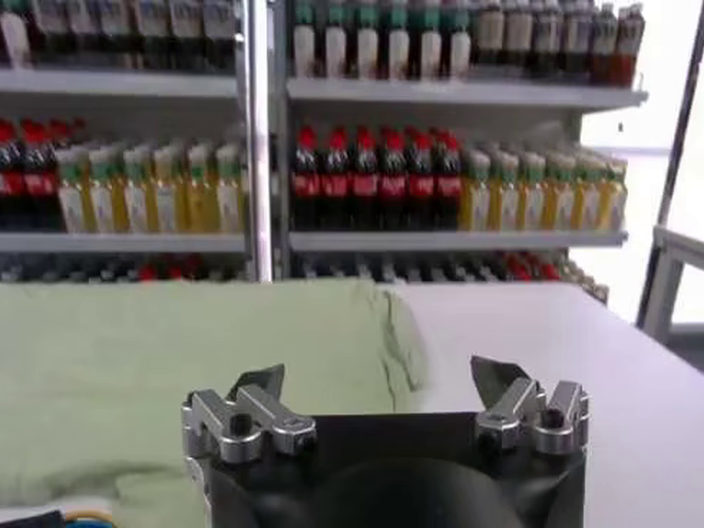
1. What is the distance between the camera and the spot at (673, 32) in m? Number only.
1.604
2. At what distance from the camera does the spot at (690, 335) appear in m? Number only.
1.864
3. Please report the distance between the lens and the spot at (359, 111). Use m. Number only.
0.940
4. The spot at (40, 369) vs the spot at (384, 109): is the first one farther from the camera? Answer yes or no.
no
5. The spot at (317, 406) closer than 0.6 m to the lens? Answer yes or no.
yes
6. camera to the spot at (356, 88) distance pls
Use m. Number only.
0.782
